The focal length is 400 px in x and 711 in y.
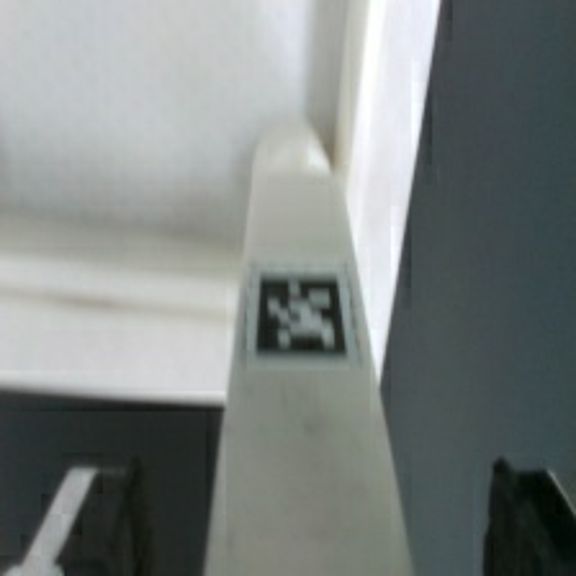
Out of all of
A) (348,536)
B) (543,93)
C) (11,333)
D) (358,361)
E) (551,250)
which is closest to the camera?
(348,536)

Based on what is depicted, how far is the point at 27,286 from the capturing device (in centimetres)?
15.1

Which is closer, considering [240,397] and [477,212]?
[240,397]

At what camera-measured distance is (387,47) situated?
5.87 inches

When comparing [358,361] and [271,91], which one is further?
[271,91]

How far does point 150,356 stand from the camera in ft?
0.540

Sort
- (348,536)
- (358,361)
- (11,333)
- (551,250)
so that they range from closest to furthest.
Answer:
(348,536)
(358,361)
(11,333)
(551,250)

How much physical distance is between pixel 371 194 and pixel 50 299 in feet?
0.411

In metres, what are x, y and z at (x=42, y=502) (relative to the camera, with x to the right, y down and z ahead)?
(-0.127, 0.063, 0.206)

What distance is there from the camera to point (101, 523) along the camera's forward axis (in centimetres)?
7.2

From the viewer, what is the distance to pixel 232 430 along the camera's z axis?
0.075 m

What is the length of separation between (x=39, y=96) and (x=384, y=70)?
0.134 m

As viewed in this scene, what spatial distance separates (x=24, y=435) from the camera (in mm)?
196

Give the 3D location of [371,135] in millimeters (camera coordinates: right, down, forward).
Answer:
(31, -32, 156)

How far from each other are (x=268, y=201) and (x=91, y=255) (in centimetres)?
7.7

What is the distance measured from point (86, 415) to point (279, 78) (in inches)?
5.13

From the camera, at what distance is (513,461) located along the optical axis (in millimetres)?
250

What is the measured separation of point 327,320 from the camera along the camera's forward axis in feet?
0.314

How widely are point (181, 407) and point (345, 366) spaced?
140mm

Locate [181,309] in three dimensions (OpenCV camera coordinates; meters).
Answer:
(-0.044, 0.006, 0.162)

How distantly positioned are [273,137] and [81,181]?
8.1 cm

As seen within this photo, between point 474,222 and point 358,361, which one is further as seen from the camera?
point 474,222

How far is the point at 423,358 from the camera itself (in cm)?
22.2
